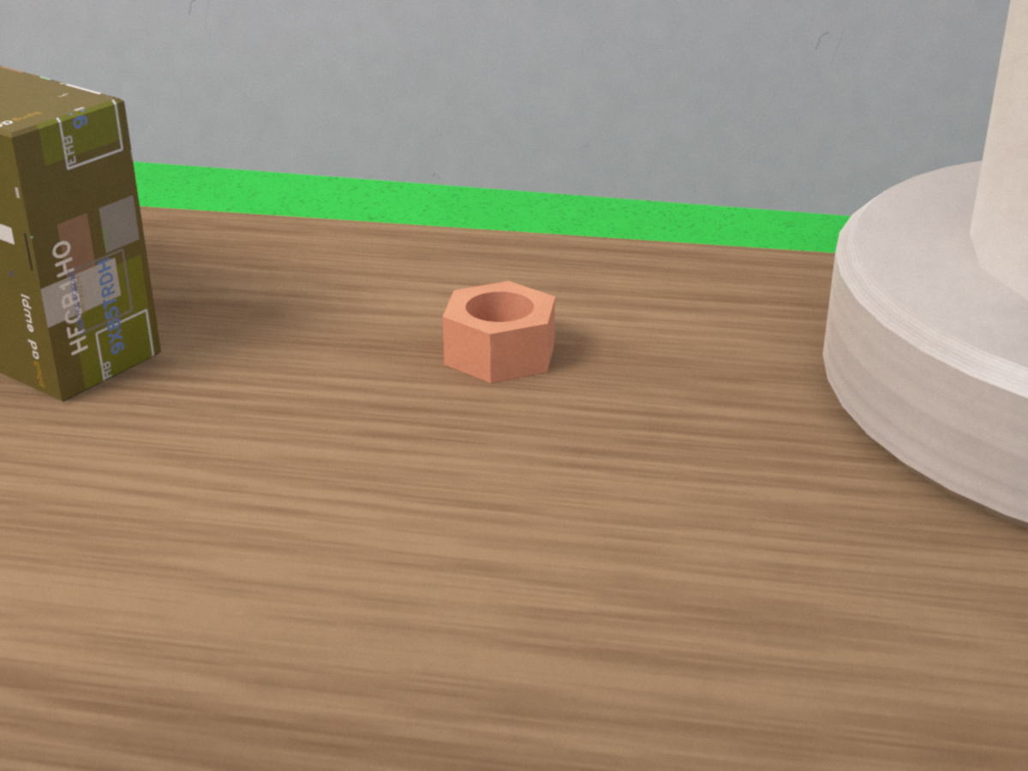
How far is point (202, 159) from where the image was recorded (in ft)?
2.64

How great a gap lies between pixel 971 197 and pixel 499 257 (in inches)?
5.12

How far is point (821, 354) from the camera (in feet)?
1.13

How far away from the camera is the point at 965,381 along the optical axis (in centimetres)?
27.3

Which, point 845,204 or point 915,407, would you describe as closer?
point 915,407

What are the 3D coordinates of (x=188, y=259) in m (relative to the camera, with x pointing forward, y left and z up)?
(0.395, 0.094, 0.036)

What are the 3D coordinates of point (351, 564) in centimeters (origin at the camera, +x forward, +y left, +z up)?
(26.9, 3.2, -3.5)

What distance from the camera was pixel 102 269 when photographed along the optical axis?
12.66 inches

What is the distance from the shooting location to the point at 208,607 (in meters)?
0.26

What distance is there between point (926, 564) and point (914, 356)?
4.3 centimetres

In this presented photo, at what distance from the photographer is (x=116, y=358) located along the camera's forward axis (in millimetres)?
333

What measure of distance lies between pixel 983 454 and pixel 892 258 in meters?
0.06

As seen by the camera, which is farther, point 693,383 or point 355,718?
point 693,383

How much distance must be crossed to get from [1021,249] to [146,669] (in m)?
0.20

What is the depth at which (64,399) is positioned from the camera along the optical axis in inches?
12.74

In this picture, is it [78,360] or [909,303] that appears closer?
[909,303]

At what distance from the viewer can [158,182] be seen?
0.45 m
